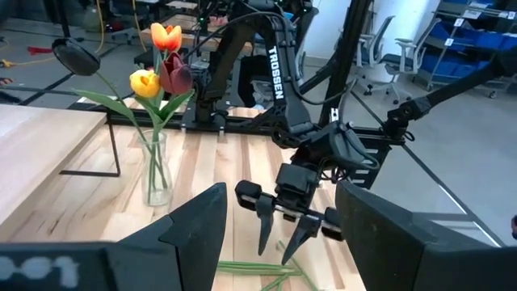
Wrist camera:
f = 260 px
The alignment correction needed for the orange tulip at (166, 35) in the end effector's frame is 0.16 metres left and 0.08 metres up.
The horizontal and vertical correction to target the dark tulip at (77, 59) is 0.21 metres left and 0.05 metres up.
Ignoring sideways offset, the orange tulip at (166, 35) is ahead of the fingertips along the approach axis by 0.36 metres.
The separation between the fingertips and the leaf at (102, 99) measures 0.33 metres.
